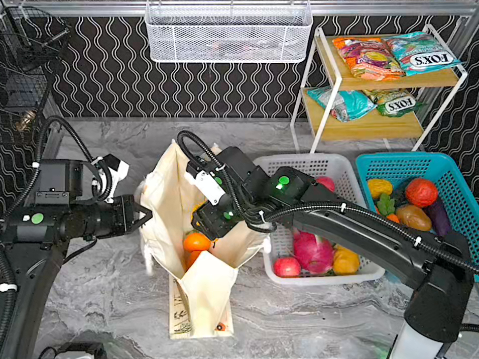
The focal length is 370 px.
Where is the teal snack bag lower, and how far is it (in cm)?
(349, 105), 100.7 cm
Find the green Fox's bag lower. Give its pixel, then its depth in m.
(394, 102), 1.009 m
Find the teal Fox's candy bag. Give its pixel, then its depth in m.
(416, 53), 0.842 m
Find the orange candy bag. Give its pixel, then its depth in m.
(373, 59), 0.831 m
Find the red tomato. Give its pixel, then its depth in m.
(421, 192), 0.956 m
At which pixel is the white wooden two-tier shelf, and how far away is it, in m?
(333, 64), 0.848 m
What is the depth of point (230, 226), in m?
0.695
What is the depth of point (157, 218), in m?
0.752
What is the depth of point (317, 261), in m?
0.845
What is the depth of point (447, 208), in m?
0.980
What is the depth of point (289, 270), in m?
0.853
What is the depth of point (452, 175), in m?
0.979
